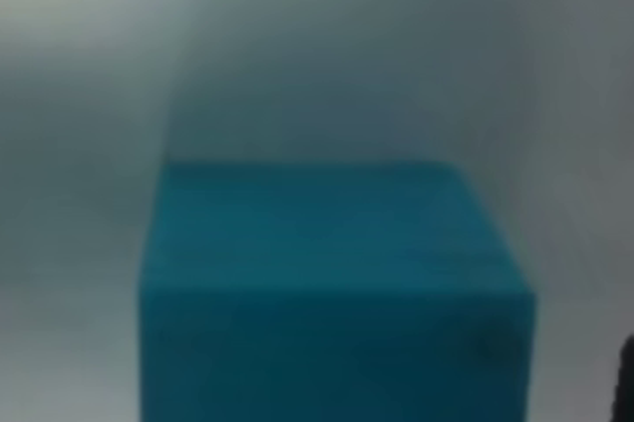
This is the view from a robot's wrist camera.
distance from fingertips to the cyan-blue cube at (335, 342) in millimetres? Just the number.
Answer:
21
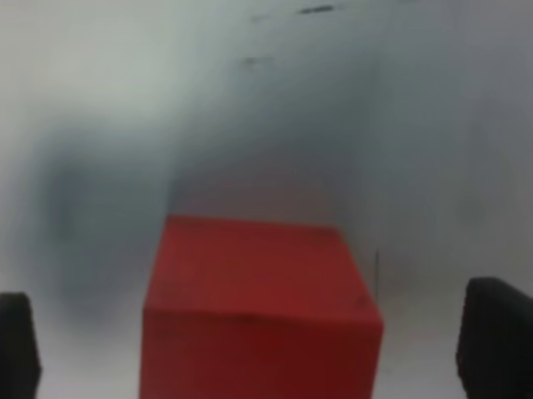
distance from fingertips to the red cube at (260, 305) in millimetres? Just the number.
Answer:
20
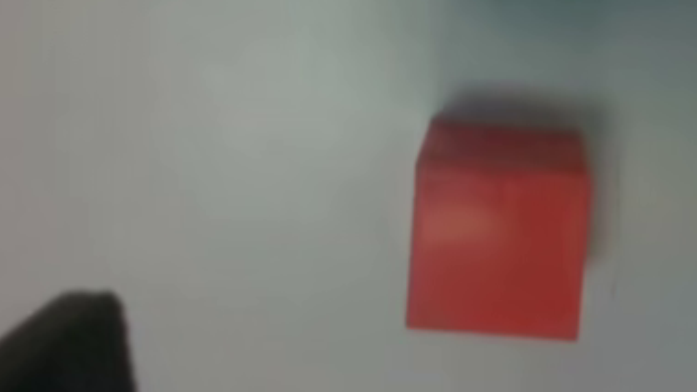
distance from fingertips to the loose red cube in millimetres? Just the number.
Answer:
134
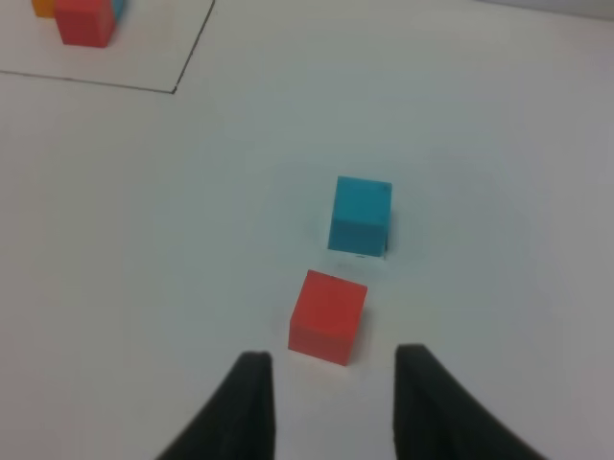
distance from fingertips to the cyan-blue cube at (360, 216) in millimetres? Just the number.
Answer:
294
